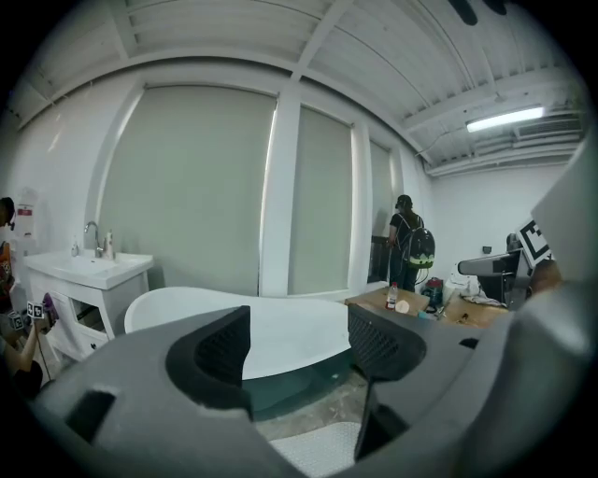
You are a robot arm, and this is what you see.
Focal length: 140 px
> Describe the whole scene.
A wide, round view shows a white room with a beamed ceiling, tall windows with pale shades, and a white bathtub behind the dark jaws of a gripper. A white sink cabinet stands at the left, and a person in dark clothes with a backpack stands toward the back on the right. Nearby on the right are a bottle and other items on brown surfaces, and part of another person shows at the left edge.
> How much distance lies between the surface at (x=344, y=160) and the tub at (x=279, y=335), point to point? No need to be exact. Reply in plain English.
The distance is about 1.9 metres.
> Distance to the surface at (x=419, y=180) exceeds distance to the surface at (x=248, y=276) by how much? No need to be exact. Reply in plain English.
0.9 metres behind.
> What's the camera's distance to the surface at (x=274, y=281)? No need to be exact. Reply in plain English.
I'd estimate 1.1 metres.
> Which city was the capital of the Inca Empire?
Cusco was the capital of the Inca Empire.
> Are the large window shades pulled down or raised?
The large window shades are pulled down.
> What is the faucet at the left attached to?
The white sink
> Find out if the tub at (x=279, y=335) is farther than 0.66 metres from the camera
yes
